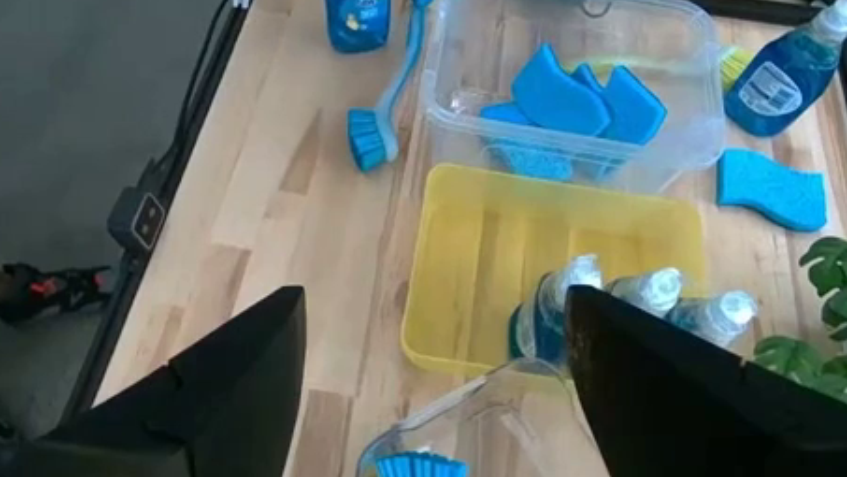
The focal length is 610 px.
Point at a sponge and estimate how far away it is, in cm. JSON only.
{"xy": [760, 186], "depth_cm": 62.5}
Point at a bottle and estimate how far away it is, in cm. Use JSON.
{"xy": [780, 85], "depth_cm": 61.8}
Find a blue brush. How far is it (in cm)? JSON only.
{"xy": [369, 120], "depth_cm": 63.7}
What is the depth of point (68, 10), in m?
1.88
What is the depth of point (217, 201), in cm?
62.1
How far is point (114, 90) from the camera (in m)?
1.73
